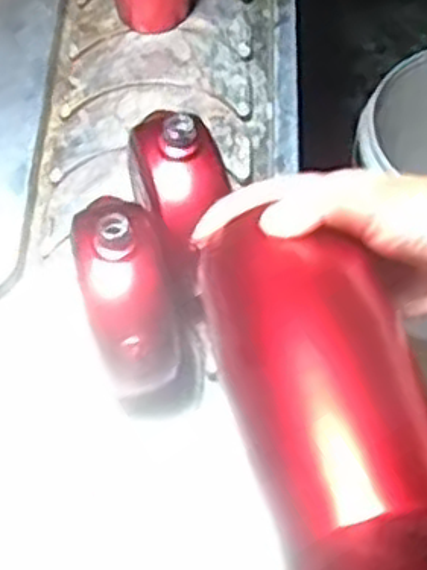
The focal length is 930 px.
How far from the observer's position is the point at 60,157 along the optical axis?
82.6cm

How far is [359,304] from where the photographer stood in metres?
0.405

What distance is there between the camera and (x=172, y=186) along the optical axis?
2.244 feet

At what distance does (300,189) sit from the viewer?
17.06 inches

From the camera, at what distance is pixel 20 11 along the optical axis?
91.5cm

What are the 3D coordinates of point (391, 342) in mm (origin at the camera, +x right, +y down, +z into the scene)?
(75, 25, 394)

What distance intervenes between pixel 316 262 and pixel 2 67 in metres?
0.561

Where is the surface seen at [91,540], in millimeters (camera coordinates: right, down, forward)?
(-161, 337, 1208)

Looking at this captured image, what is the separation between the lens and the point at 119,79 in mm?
877

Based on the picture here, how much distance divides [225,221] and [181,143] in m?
0.227

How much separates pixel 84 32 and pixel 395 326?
61.0 centimetres

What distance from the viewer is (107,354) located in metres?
0.633

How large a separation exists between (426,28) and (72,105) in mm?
1280

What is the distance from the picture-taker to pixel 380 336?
0.396 meters

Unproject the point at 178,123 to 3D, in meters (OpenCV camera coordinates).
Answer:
(-0.025, -0.113, 0.652)

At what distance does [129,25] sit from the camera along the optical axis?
2.989ft
